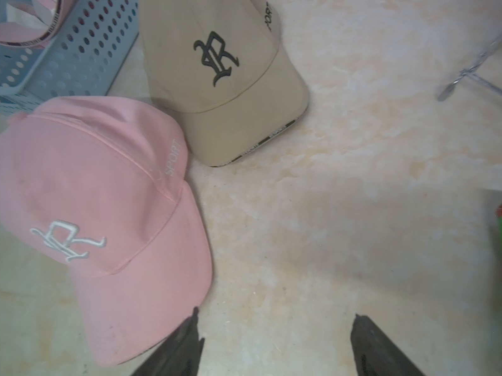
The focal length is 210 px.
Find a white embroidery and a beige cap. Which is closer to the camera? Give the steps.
White embroidery: pixel (50, 240), depth ≈ 18.0 cm
Beige cap: pixel (222, 73), depth ≈ 23.3 cm
Compare the depths: 18.0 < 23.3
Closer: white embroidery
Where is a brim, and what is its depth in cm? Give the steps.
Pixel: (136, 303)
Endpoints: (85, 331), (205, 234)
Apparent span = √((205 - 85)² + (331 - 234)²) = 154 px
Actual span ≈ 16.0 cm
Depth = focal length · actual span / apparent span = 210 · 16.0 / 154 = 21.8 cm
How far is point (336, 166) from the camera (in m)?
0.23
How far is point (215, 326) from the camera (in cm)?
21.1
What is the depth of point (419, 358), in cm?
17.3
